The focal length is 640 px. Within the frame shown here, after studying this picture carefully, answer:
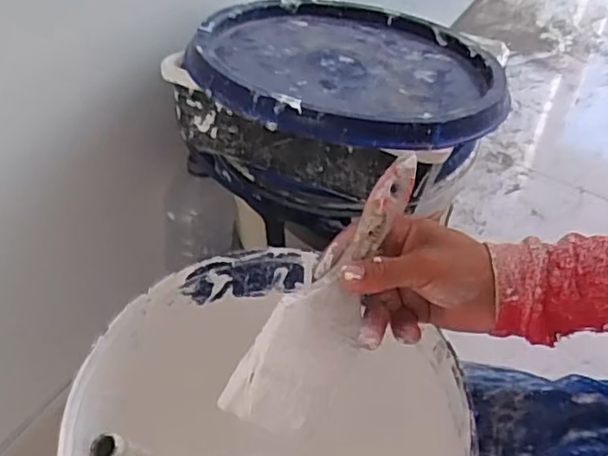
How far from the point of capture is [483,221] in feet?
3.62

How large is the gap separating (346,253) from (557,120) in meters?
1.01

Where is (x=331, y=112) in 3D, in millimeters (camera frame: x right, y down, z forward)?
(23, -92, 504)

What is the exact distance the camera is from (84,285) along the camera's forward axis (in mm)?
851

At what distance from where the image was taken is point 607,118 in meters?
1.29

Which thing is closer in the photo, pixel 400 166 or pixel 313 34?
pixel 400 166

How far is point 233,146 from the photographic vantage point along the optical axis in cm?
61.6

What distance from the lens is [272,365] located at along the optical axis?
1.403 feet

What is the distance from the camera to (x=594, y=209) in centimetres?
112.7

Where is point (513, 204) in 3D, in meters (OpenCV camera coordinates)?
(0.381, -0.043, 1.132)

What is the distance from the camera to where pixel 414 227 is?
0.45m

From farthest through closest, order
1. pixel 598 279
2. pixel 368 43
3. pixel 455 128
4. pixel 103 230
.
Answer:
1. pixel 103 230
2. pixel 368 43
3. pixel 455 128
4. pixel 598 279

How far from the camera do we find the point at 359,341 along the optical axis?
0.43 meters

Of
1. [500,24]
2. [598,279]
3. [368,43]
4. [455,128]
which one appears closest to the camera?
[598,279]

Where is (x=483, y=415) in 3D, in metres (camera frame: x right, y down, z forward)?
(0.175, 0.180, 0.610)

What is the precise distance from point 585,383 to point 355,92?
1.101 feet

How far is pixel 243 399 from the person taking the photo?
1.412ft

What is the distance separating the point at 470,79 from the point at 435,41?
98mm

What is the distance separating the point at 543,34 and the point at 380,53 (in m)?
0.99

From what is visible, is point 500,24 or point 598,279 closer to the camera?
point 598,279

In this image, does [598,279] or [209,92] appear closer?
[598,279]

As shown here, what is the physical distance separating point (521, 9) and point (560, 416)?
129.1cm

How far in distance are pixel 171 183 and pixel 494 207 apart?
0.61 meters
